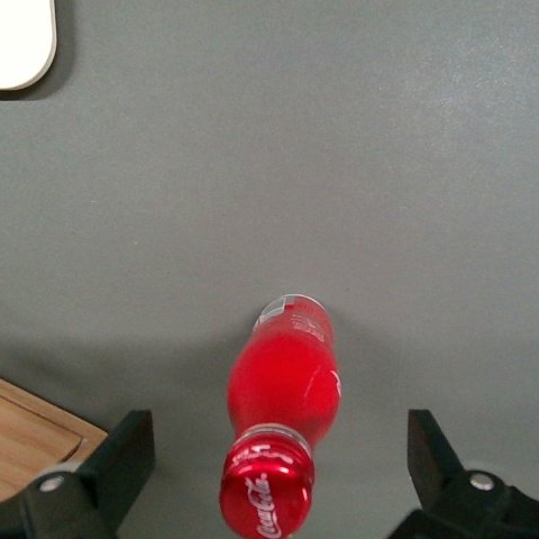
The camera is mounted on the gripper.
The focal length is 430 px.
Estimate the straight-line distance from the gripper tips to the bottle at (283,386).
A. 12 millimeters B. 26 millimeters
A.
